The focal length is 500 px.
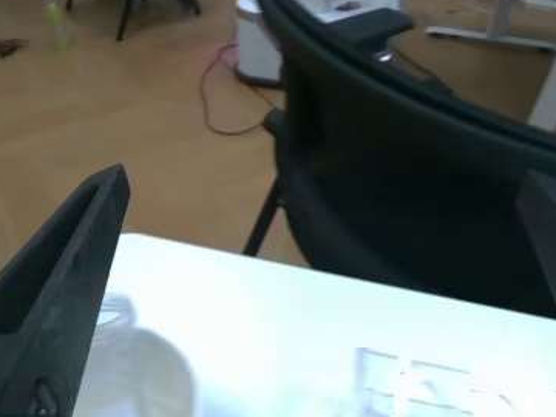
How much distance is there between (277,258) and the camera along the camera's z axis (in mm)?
1271

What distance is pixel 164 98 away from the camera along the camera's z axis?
5.838 ft

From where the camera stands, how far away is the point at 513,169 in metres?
0.342

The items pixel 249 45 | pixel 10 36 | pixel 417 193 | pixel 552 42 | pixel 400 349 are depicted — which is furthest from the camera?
pixel 552 42

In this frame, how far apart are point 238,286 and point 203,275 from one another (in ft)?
0.087

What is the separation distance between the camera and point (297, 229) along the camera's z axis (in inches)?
28.98

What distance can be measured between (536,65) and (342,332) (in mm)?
2189

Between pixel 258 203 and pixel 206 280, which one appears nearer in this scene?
pixel 206 280

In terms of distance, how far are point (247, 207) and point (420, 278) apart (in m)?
0.851

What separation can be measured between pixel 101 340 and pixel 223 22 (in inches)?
87.48

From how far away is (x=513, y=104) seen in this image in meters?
1.880

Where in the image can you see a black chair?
(444, 192)

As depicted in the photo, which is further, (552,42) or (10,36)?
(552,42)

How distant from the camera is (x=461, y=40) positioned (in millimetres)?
2238

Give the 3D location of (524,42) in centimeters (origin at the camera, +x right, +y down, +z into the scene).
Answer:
(111.4, -75.0, 222.7)

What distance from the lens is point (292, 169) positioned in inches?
27.58

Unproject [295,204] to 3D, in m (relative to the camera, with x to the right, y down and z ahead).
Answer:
(0.025, -0.005, 0.699)

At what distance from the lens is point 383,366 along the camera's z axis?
296 millimetres
